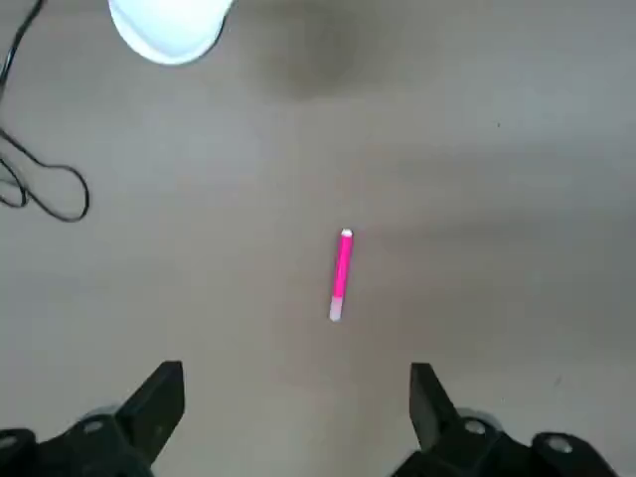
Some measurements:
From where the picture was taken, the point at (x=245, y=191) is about 0.52 m away.
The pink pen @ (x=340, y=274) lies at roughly 0.53 m from the camera.
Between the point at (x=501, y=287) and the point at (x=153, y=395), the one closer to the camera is the point at (x=153, y=395).
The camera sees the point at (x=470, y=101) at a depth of 0.49 m.
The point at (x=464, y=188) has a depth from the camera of 0.52 m.
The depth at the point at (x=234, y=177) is 0.52 m.
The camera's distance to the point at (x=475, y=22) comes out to 0.47 m.
